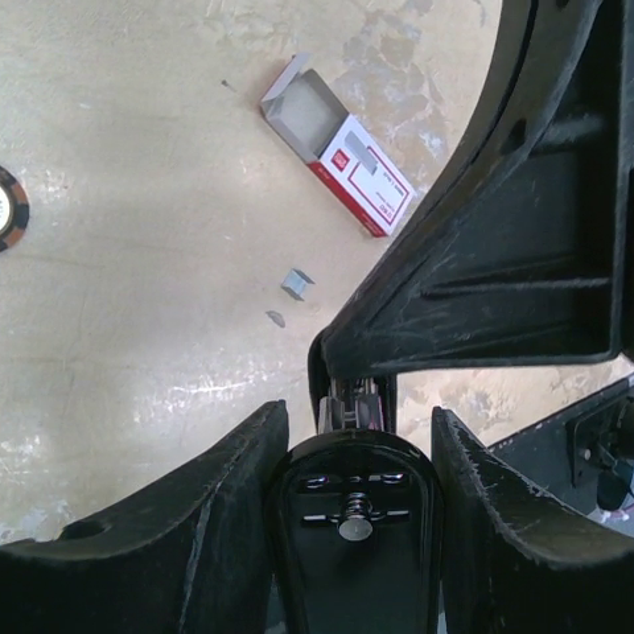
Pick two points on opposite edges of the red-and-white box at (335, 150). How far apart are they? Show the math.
Physical size ~ 4.1 cm
Edges: (311, 170), (364, 127)
Size in the image = sqrt((364 - 311)**2 + (170 - 127)**2) = 68 px
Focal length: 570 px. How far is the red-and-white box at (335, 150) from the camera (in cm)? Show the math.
Depth = focal length * physical size / size in the image = 570 * 4.1 / 68 = 34.4 cm
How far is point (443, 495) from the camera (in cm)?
9.6
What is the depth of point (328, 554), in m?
0.11
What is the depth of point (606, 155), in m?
0.13
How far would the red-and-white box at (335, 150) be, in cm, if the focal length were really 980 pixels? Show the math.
Depth = focal length * physical size / size in the image = 980 * 4.1 / 68 = 59.1 cm
